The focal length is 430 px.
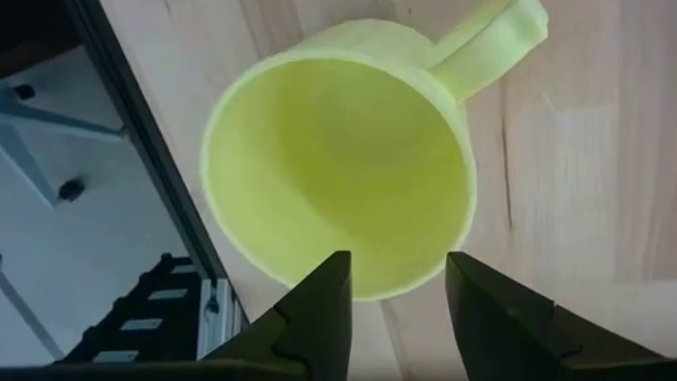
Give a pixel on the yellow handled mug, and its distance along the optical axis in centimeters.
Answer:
(338, 170), 20.9 centimeters

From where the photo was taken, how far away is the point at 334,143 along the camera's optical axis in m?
0.21

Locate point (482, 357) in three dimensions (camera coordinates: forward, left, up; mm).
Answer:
(83, -29, -33)

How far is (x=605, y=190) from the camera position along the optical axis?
0.660 feet

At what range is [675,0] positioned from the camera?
0.16 metres

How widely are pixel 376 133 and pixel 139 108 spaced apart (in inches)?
5.10

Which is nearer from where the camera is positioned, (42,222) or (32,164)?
(32,164)

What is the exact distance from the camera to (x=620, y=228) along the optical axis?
0.21m

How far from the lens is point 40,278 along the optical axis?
5.228ft

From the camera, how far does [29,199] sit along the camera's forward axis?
4.590ft

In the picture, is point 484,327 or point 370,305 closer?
point 484,327

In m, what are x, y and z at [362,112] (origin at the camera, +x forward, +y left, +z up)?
(0.204, -0.012, 0.037)

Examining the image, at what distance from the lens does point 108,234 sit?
1397 millimetres

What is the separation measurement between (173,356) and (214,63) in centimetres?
25.9

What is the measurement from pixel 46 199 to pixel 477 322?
5.003 feet

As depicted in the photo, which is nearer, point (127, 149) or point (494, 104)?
point (494, 104)

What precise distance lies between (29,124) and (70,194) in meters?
0.23

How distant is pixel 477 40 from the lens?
0.12 meters
